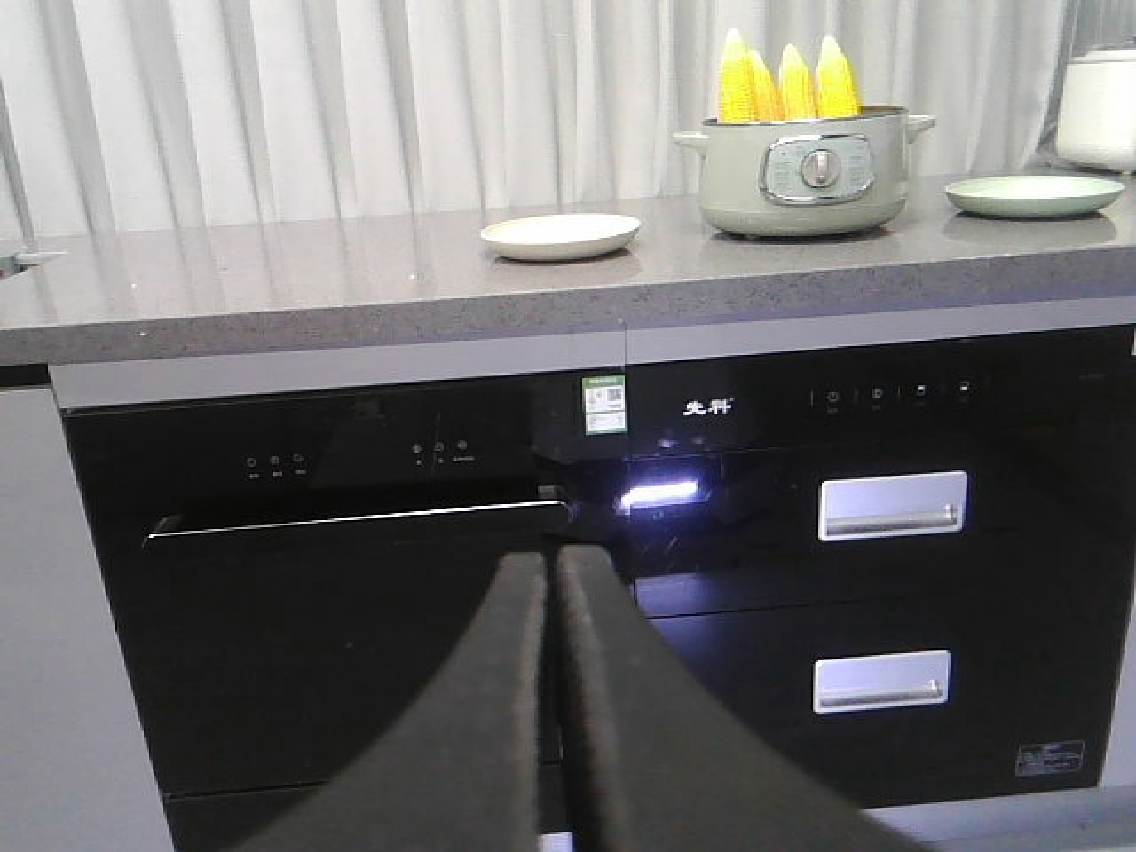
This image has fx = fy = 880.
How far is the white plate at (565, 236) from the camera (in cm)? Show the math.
True size ≈ 17.3 cm
Opposite edges: (487, 242), (636, 232)
Size in the image = sqrt((636 - 487)^2 + (242 - 232)^2) = 149 px
Depth = focal length * true size / size in the image = 880 * 17.3 / 149 = 102.2 cm
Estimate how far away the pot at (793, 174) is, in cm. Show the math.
True size ≈ 23.1 cm
Opposite edges: (700, 182), (907, 166)
Size in the image = sqrt((907 - 700)^2 + (182 - 166)^2) = 208 px
Depth = focal length * true size / size in the image = 880 * 23.1 / 208 = 97.7 cm
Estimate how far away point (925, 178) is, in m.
1.465
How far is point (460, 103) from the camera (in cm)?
143.2
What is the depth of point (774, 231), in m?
1.008
